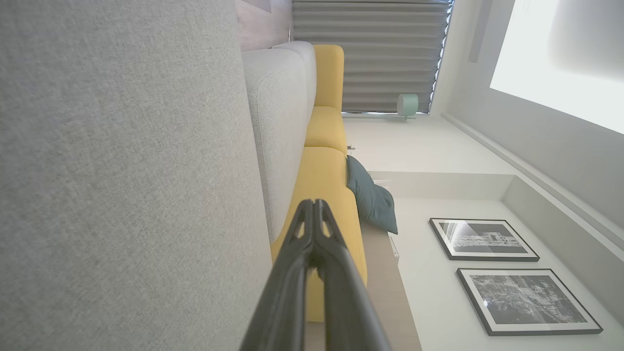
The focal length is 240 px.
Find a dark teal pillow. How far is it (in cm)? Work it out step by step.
Position in the image: (373, 198)
Opposite edges: (358, 161), (385, 230)
Span in the image = √((385 − 358)² + (230 − 161)²) = 74 px
Real span ≈ 45.9 cm
Depth = focal length × real span / span in the image = 240 × 45.9 / 74 = 148.9 cm
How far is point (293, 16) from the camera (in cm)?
309.2
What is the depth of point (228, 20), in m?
0.308
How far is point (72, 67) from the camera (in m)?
0.112
